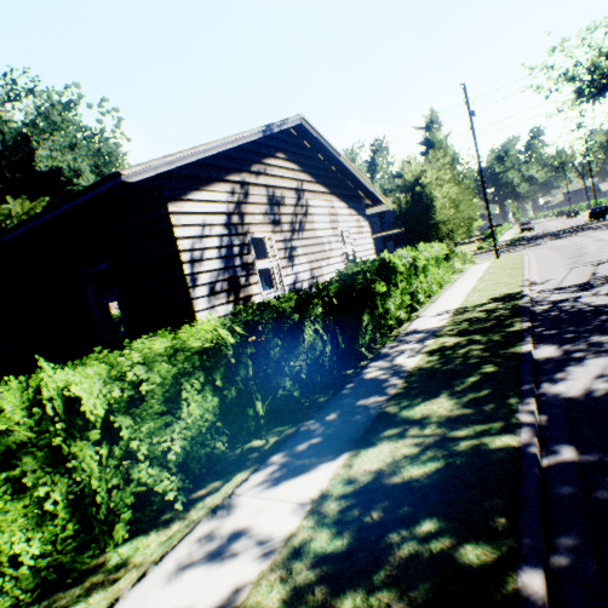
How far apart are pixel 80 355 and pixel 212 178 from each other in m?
5.32

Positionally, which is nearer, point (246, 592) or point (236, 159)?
point (246, 592)

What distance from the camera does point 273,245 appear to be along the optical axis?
9725 mm

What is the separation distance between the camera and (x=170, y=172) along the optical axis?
723 centimetres

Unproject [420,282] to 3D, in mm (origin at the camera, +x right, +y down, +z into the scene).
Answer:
(4517, -843, 14867)

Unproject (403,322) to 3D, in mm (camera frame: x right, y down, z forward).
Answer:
(3330, 604, 12859)

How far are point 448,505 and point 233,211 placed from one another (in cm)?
701

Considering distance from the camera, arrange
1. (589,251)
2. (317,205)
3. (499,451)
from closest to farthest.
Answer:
(499,451), (317,205), (589,251)

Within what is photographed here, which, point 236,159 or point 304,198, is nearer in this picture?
point 236,159

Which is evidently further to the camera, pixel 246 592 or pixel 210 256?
pixel 210 256

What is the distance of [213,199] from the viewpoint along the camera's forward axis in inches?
320

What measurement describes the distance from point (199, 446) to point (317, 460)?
1528mm

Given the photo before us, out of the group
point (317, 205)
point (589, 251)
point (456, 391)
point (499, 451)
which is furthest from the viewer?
point (589, 251)

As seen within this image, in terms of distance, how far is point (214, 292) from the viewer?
776cm

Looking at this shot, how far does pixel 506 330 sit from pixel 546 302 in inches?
131

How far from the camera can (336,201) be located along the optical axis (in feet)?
43.9

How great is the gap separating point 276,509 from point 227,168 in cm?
701

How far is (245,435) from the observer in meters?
5.69

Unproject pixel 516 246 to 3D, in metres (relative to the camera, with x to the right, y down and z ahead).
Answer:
(19.38, -5.30, 34.83)

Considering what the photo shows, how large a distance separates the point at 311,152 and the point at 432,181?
10070mm

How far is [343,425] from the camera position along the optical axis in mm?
5847

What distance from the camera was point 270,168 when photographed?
10.2 metres

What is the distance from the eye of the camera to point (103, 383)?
4639 mm
